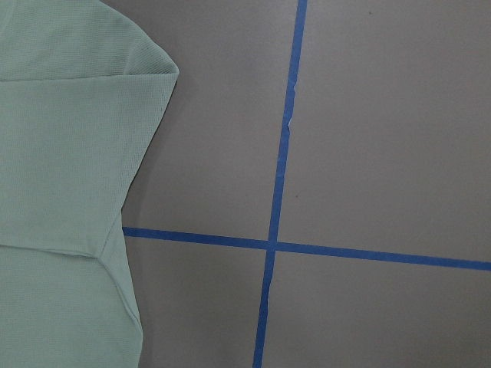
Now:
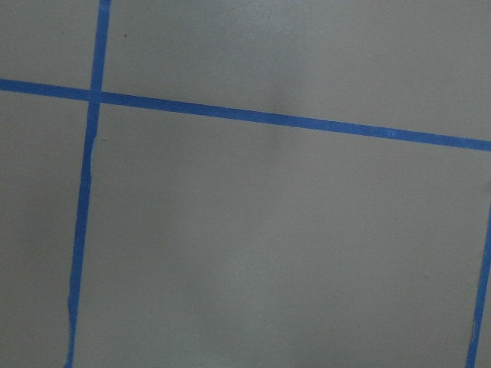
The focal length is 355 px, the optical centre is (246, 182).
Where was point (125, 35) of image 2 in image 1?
[296, 196]
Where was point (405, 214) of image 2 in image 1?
out of view
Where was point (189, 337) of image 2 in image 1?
out of view
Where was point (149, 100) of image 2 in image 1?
[315, 247]
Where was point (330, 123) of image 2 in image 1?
[460, 261]
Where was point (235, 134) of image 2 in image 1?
[383, 273]
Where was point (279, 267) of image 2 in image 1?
out of view
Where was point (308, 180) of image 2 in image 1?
[442, 309]
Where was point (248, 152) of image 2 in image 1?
[393, 287]
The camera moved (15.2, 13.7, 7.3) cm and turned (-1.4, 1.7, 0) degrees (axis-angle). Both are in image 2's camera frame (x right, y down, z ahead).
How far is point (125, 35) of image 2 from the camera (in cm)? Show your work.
In image 1: (296, 196)
Lens distortion: small
With the camera's turn undone = (296, 196) rotated by (1.4, -1.7, 0) degrees = (285, 187)
Parallax in x = 285 − 125 = 160 px
Pixels from centre = 285 − 246 = 39 px
Depth = (focal length × move right − pixels from centre × move ahead) / parallax = (355 × 15.2 − 39 × 7.3) / 160 = (5396 − 284.7) / 160 = 5111.3 / 160 = 31.9 cm
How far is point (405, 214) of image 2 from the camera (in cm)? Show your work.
In image 1: out of view, so can't triangulate
Estimated depth ≈ 35.3 cm
